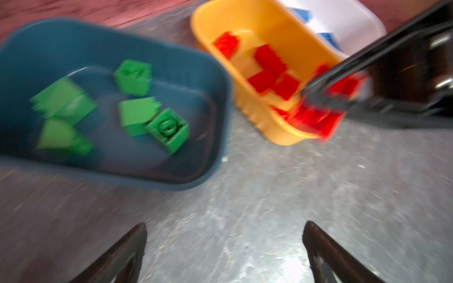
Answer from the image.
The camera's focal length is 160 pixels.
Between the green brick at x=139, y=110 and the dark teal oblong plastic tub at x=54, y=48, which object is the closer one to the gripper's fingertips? The green brick
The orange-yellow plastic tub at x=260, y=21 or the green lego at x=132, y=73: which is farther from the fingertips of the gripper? The orange-yellow plastic tub
